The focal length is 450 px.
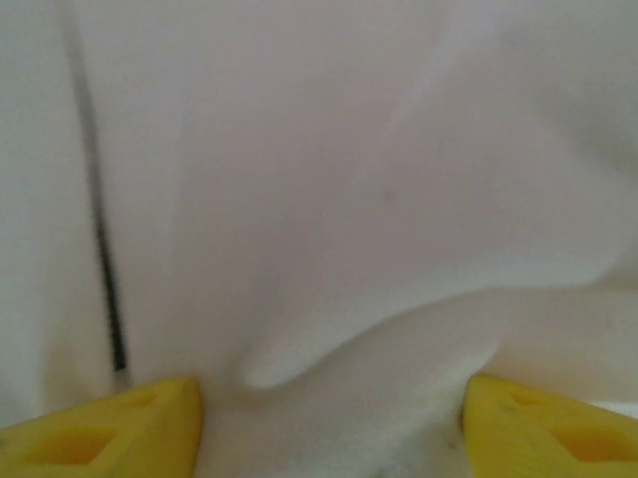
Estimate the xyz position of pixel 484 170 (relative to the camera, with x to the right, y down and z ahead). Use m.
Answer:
(0.033, -0.013, 0.087)

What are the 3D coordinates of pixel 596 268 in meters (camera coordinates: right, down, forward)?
(0.055, 0.006, 0.087)

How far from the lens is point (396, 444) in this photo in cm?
9.5

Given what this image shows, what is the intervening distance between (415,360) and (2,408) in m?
0.09

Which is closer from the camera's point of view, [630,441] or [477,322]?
[630,441]

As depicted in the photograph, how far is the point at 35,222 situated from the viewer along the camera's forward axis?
0.320 feet

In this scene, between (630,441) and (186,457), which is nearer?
(630,441)

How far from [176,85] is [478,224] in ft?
0.22

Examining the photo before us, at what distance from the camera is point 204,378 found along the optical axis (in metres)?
0.10

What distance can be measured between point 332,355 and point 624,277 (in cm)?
6.0

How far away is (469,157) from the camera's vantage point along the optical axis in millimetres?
88

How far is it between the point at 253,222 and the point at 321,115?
0.084 ft

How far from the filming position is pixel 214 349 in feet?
0.32

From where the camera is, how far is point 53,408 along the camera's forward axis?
3.96 inches

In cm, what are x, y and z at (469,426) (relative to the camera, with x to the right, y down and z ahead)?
(3.0, 3.8, 8.9)

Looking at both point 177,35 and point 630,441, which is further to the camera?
point 177,35

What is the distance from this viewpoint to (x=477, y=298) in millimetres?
90

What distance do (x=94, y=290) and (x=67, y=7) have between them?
60 mm

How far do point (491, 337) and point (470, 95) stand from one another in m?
0.05

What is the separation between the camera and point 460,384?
9.2 cm

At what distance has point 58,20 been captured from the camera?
0.09m
